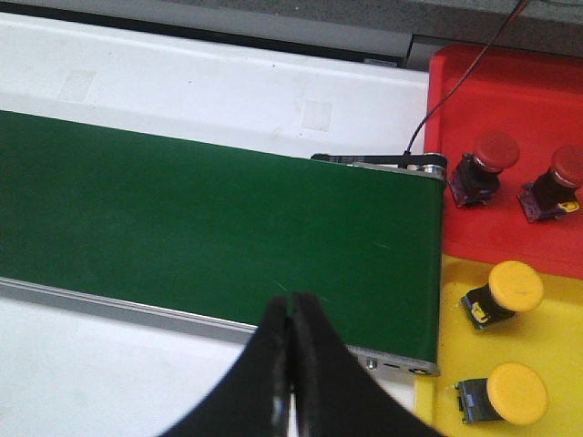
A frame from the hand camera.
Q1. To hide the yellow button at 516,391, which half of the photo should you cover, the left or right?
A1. right

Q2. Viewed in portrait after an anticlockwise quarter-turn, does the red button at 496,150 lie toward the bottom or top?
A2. top

